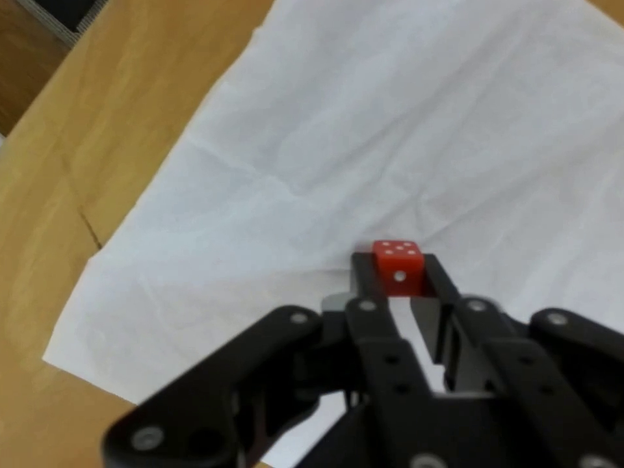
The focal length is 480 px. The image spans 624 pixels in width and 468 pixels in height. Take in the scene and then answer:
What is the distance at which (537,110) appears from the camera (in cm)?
16.5

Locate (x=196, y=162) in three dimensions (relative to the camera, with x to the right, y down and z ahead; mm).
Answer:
(-41, -25, 167)

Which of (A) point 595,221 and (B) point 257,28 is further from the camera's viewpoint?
(A) point 595,221

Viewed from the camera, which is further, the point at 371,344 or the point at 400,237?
the point at 400,237

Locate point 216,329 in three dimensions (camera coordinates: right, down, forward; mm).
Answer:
(-38, 38, 187)

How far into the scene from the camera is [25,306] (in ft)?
0.602

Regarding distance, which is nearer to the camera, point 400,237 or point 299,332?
point 299,332

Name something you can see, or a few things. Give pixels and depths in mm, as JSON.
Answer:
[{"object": "red dice", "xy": [398, 268], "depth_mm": 156}]

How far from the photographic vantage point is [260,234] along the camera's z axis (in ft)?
0.575

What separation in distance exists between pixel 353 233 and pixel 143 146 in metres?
0.081

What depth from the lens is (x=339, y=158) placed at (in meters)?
0.167

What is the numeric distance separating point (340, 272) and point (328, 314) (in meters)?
0.049

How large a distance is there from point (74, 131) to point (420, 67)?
0.394ft

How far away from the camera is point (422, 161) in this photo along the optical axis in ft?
0.554

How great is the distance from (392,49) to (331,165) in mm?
43

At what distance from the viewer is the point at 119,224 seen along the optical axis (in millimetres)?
175

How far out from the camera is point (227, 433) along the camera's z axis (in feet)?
0.276

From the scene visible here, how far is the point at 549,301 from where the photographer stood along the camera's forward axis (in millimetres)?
185
